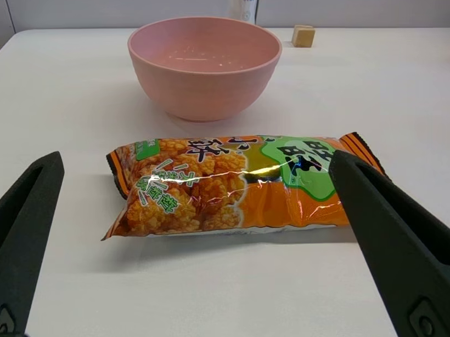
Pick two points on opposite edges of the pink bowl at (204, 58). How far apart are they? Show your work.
Physical size: about 12.5 cm
Opposite edges: (134, 69), (274, 69)
Apparent size = 274 - 134 = 140 px
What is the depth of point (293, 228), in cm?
24.5
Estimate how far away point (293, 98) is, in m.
0.409
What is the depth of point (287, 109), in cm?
38.9
